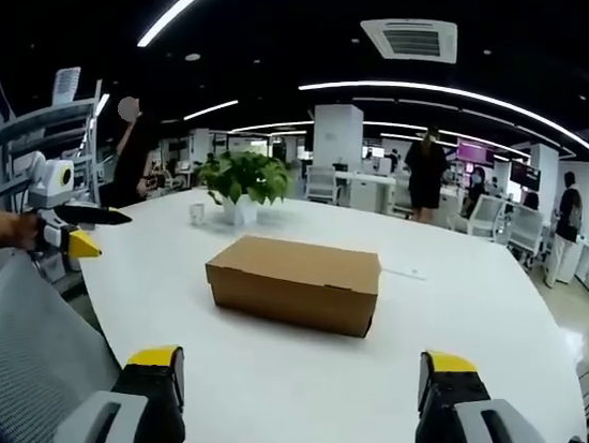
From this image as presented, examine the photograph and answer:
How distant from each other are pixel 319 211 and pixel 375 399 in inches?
38.07

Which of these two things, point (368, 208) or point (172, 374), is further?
point (368, 208)

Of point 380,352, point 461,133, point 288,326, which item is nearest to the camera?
point 380,352

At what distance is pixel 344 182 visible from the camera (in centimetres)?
359.8

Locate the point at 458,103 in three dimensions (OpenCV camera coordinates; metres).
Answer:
(3.643, -2.803, 3.606)

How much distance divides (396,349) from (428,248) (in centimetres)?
53.1

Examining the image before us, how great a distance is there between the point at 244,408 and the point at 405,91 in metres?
5.552

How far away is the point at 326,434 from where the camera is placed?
166mm

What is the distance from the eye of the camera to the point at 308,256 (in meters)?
0.416

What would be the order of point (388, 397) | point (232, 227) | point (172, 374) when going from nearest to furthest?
1. point (172, 374)
2. point (388, 397)
3. point (232, 227)

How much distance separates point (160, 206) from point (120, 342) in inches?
48.65

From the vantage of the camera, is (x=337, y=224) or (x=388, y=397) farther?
(x=337, y=224)

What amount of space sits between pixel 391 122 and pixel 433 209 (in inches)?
155.58

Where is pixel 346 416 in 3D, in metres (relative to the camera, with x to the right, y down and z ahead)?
(0.061, 0.228, 0.189)

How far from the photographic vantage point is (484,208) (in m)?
1.838

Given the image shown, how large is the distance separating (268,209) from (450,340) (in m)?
1.006

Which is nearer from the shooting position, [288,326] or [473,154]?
[288,326]

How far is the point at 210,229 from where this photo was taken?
2.803ft

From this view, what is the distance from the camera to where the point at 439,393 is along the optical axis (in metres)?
0.054

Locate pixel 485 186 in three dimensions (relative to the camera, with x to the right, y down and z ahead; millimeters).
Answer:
(2312, -510, 2014)

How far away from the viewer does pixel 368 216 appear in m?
1.101

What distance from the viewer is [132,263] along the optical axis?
551 millimetres

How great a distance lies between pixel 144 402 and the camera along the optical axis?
47mm
